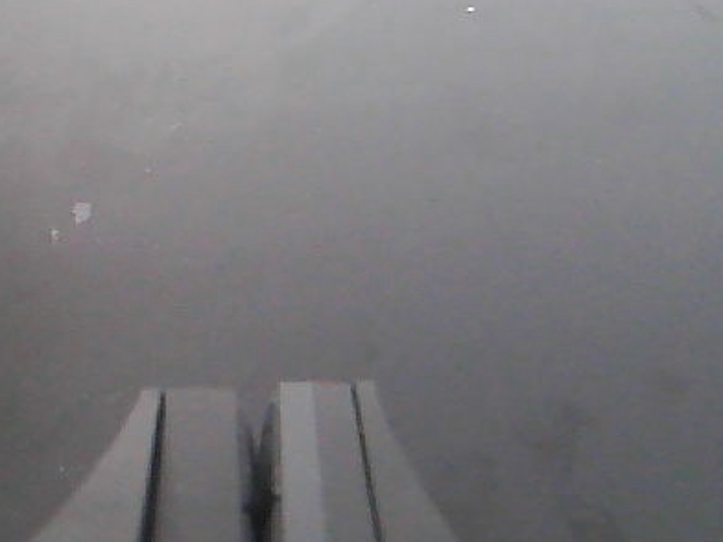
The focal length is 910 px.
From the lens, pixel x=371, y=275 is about 35.1 centimetres away.
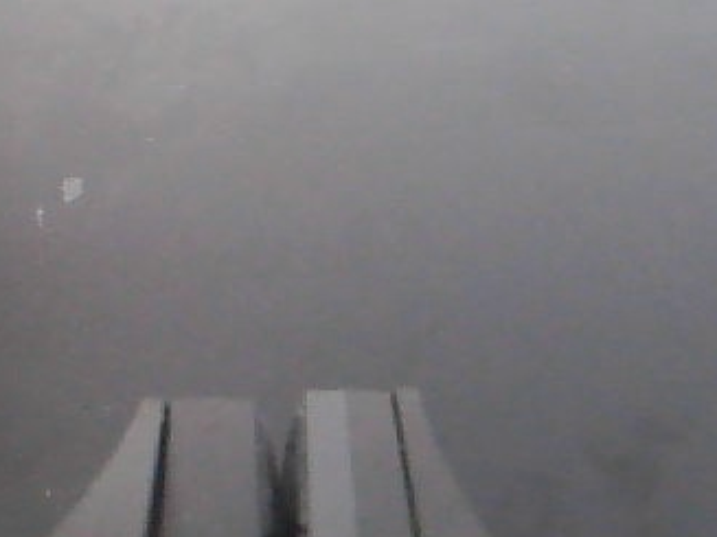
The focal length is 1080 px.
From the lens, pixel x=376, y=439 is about 10.6 centimetres away.
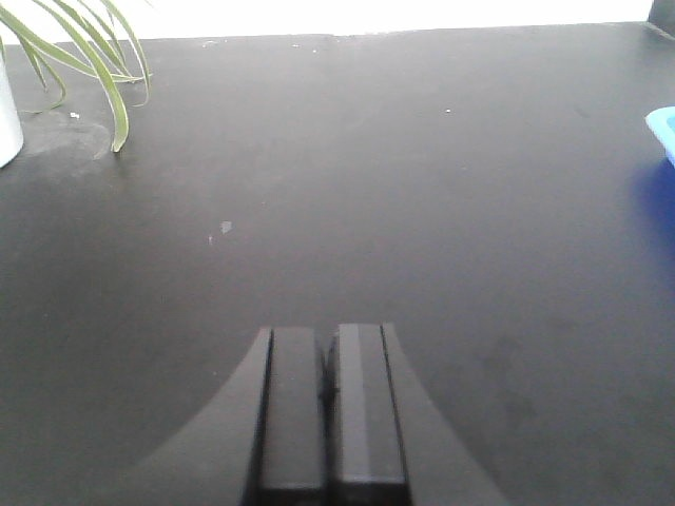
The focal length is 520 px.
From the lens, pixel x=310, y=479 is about 7.7 centimetres away.
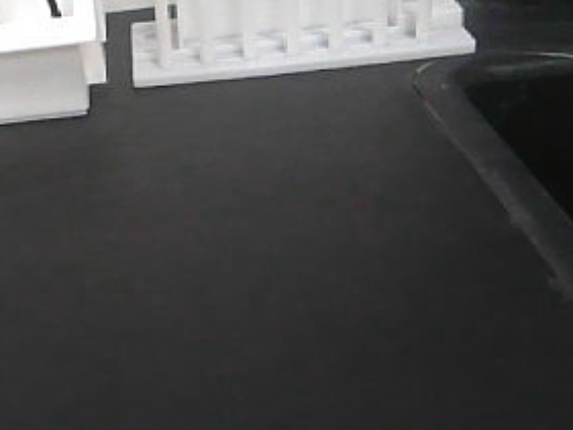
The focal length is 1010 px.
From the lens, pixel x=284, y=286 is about 44.5 centimetres away.
